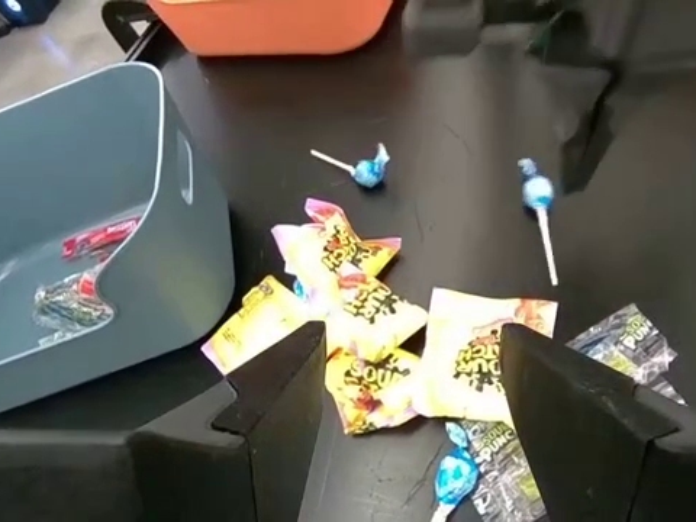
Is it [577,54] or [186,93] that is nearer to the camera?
[577,54]

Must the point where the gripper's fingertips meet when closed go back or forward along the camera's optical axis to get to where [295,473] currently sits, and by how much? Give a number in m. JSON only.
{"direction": "back", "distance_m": 0.028}

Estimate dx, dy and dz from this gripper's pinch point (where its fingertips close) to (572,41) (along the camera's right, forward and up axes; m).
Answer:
(0.083, 0.092, 0.117)

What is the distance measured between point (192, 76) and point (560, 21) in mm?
443

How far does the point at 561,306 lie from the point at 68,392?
353 mm

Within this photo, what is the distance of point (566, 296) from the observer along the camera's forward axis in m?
0.281

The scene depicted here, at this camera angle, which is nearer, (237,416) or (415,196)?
(237,416)

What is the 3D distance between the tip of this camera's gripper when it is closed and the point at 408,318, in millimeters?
173

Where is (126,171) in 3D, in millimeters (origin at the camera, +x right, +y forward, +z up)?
(-186, 404, 75)

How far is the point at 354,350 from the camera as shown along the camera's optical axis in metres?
0.271

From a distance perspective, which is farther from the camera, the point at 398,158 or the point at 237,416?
the point at 398,158

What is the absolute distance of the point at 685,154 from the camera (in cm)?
30.8

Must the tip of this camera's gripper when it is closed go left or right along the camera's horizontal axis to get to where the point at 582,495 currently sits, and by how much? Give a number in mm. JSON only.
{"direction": "right", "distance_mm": 21}

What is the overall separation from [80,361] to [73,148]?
0.176 m

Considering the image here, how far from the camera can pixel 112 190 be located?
0.416 meters

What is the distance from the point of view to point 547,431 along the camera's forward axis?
0.266ft

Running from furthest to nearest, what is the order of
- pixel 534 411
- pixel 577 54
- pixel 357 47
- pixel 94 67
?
pixel 94 67 > pixel 357 47 > pixel 577 54 > pixel 534 411

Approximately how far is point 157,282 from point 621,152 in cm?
32.0

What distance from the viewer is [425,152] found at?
14.84 inches

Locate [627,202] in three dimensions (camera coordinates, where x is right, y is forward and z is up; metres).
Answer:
(0.186, 0.302, 0.039)

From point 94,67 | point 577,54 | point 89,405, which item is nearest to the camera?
point 577,54

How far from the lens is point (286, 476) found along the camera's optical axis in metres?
0.076

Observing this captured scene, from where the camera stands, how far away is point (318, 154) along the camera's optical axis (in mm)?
411

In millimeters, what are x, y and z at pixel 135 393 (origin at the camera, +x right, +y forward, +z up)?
(-150, 337, -94)

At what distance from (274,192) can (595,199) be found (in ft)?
0.814

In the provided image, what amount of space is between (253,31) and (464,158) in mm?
265

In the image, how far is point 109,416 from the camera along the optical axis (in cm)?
33.4
